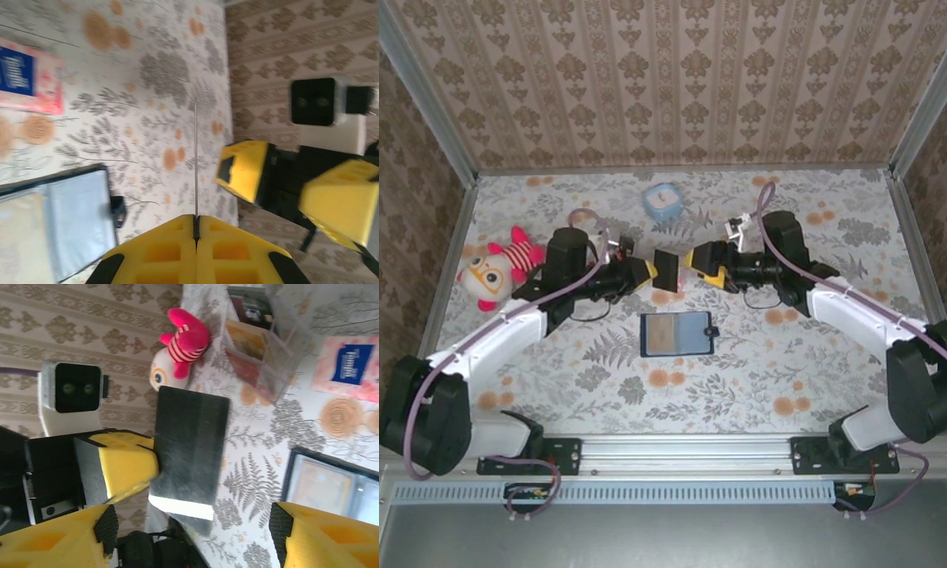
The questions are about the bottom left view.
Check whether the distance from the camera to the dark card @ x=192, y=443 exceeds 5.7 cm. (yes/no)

yes

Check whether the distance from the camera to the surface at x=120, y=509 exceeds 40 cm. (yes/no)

yes

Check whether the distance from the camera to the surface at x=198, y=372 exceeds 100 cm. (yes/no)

no

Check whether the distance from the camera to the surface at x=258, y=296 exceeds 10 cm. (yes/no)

yes

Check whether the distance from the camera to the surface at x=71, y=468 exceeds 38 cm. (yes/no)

no

